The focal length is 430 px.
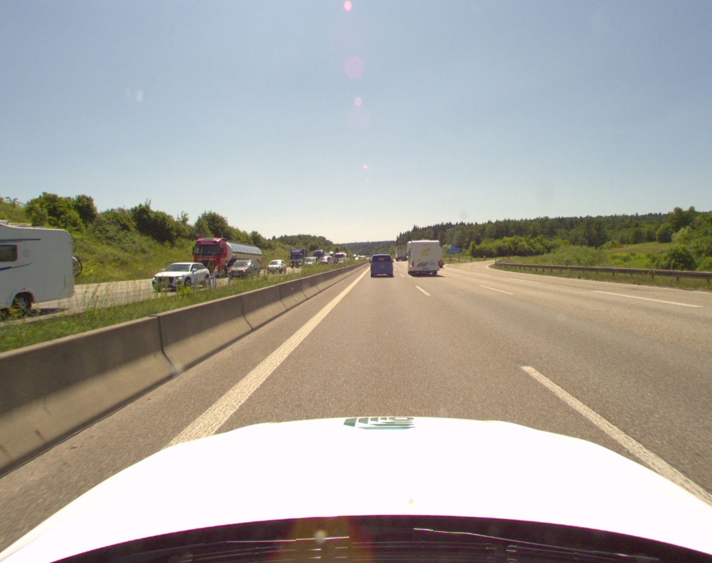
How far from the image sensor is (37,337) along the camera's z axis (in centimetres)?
457

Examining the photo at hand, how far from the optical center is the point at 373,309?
1291 centimetres

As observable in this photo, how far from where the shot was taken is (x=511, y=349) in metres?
6.90

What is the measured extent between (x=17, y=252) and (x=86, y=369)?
37.7 feet

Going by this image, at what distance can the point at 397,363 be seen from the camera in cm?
629

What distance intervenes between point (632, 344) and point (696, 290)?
14384 millimetres

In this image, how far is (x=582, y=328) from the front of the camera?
8863 millimetres

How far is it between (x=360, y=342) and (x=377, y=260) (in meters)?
26.5

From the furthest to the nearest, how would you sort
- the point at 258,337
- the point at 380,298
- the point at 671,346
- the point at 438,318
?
the point at 380,298
the point at 438,318
the point at 258,337
the point at 671,346

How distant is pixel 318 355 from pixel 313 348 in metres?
0.65

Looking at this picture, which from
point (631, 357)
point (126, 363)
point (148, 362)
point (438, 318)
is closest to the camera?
point (126, 363)

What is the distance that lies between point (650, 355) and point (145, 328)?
23.5ft

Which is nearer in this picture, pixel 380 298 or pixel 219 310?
pixel 219 310

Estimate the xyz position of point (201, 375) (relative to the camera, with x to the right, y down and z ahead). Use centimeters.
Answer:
(-205, 123, 595)

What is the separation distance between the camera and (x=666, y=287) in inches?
805

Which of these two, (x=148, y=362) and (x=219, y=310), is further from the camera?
(x=219, y=310)

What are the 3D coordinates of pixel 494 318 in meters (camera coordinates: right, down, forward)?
(3.45, 0.88, 10.57)

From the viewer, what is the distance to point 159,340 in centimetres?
591

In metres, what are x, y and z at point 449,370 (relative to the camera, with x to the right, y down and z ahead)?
(1.27, 1.17, 5.84)

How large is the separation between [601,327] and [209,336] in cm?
779

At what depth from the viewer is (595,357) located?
6.29 m

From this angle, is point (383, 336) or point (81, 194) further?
point (81, 194)

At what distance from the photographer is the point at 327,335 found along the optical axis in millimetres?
8756
